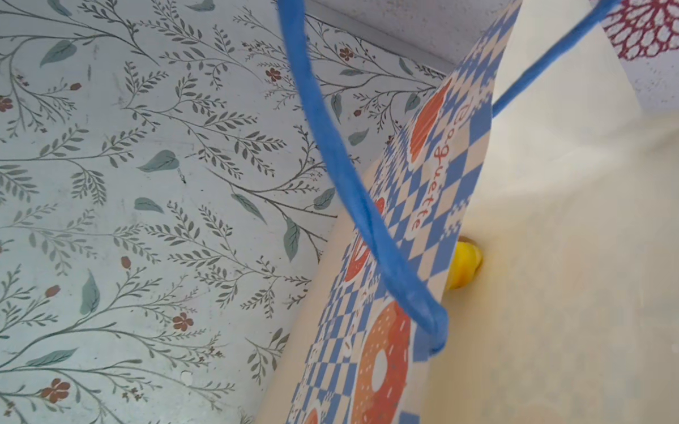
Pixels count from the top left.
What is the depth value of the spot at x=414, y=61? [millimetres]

489 millimetres

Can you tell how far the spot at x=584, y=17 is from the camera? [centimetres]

14.2 centimetres

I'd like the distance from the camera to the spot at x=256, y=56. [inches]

16.8 inches

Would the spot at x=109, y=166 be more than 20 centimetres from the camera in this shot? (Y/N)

Y

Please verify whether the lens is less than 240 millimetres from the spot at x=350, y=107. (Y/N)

N

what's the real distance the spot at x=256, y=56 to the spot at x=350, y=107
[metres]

0.107 metres

